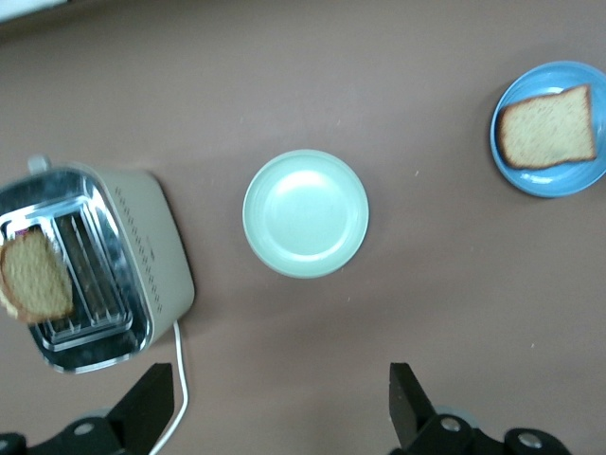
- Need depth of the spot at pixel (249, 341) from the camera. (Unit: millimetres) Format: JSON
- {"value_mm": 631}
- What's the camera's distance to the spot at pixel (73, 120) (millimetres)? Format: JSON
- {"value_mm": 596}
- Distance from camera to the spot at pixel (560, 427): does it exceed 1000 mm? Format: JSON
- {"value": false}
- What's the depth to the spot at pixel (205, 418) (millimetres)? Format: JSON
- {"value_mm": 651}
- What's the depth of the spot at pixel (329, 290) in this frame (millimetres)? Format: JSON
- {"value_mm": 615}
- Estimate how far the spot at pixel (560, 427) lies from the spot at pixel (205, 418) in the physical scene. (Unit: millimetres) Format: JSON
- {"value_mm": 617}
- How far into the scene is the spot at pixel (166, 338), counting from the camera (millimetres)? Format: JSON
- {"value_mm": 634}
